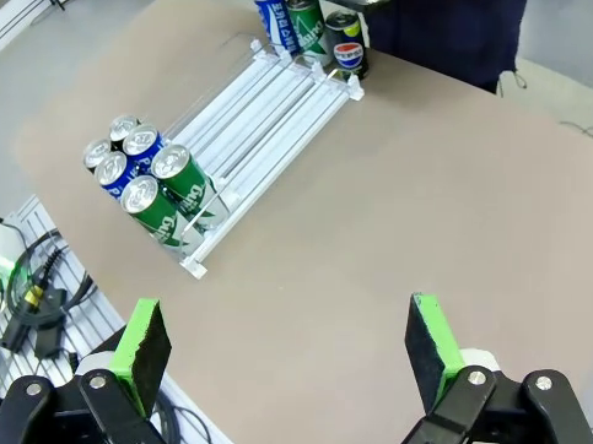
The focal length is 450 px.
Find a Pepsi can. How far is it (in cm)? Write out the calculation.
Pixel: (343, 25)
Edge pixels: (332, 48), (363, 41)
Size in pixels = √((363 − 332)² + (48 − 41)²) = 32 px
True size ≈ 4.9 cm
Depth = focal length × true size ÷ size in pixels = 450 × 4.9 ÷ 32 = 68.9 cm
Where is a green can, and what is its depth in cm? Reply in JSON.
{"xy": [144, 200], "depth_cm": 49.8}
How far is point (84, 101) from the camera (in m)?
0.921
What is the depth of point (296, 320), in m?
0.517
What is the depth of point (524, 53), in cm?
184.2
